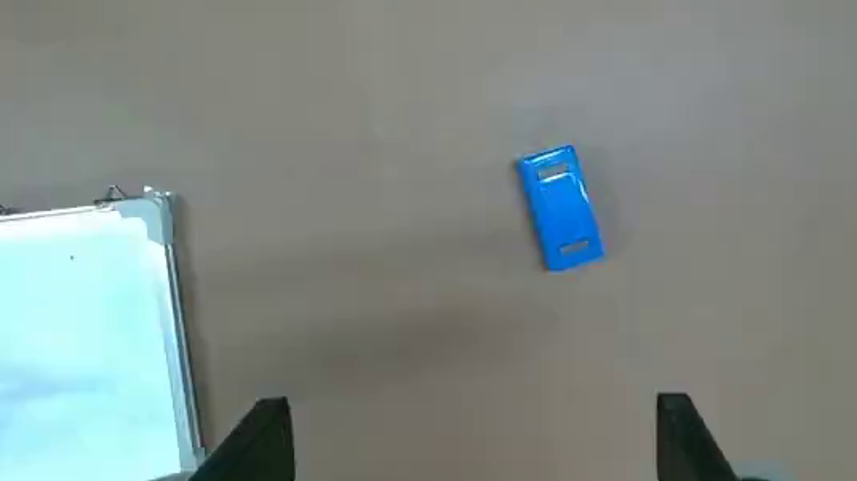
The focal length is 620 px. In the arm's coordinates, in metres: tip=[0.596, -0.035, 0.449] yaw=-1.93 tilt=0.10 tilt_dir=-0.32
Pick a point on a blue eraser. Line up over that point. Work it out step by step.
Blue eraser: at (552, 174)
Where the gripper would land: (508, 230)
Error right in the picture ≈ 0.040 m
Error up in the picture ≈ 0.052 m
Picture right, in the arm's axes = (cos(yaw), sin(yaw)) = (cos(-1.93), sin(-1.93)) = (-0.352, -0.936)
Picture up, in the arm's axes = (-sin(yaw), cos(yaw)) = (0.936, -0.352)
Move = error right * picture right + error up * picture up = 0.040 * (-0.352, -0.936) + 0.052 * (0.936, -0.352) = (0.035, -0.056) m
Goal = tip + move = (0.596, -0.035) + (0.035, -0.056) = (0.631, -0.091) m
Distance to move = sqrt(0.035^2 + (-0.056)^2) = 0.066 m
Lined up before moving (within 0.02 m)? 0.066 >= 0.02, so no
